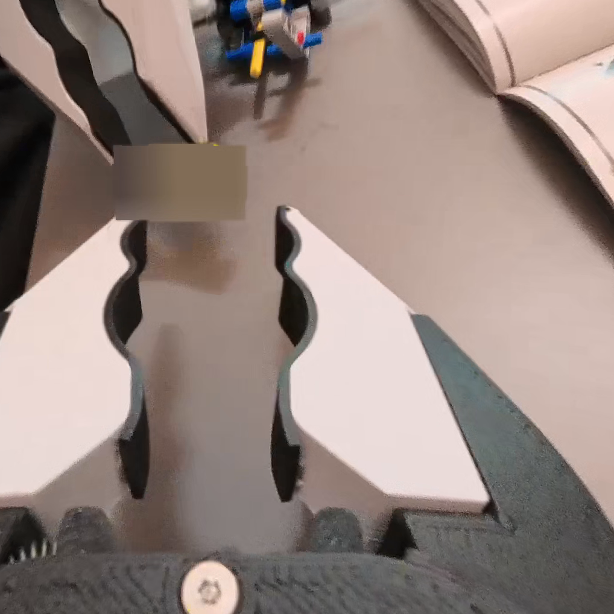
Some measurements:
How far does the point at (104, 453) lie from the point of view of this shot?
0.066 m
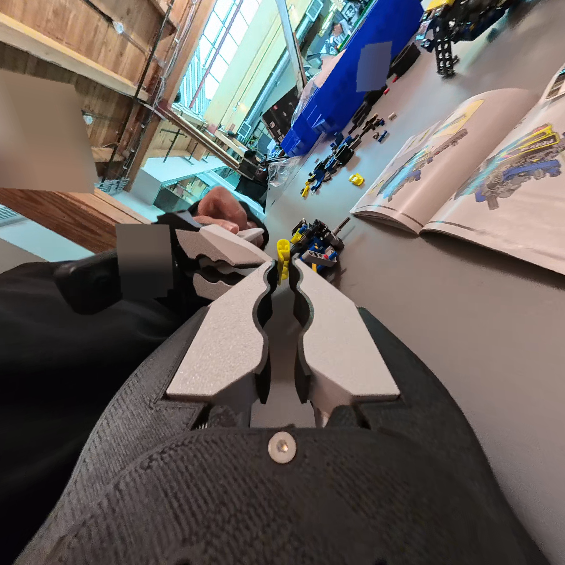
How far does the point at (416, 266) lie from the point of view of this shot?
0.159 m
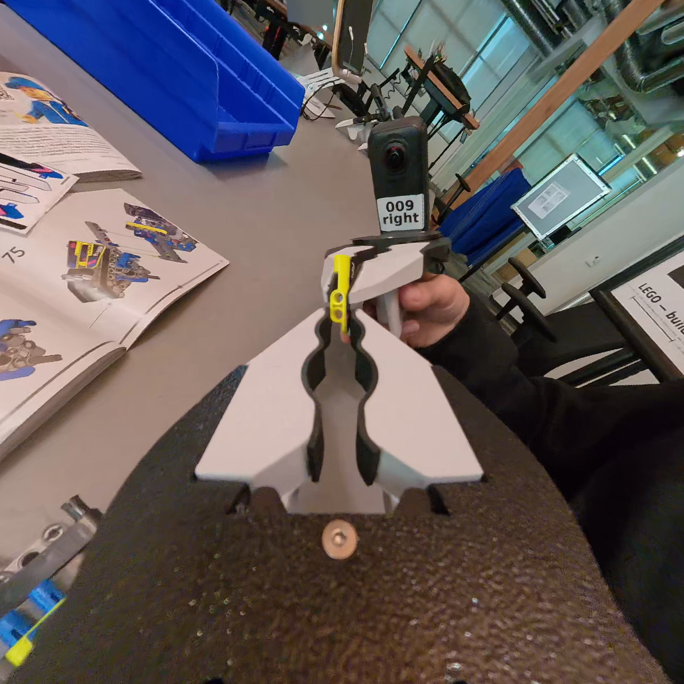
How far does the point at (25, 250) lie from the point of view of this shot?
0.165 m
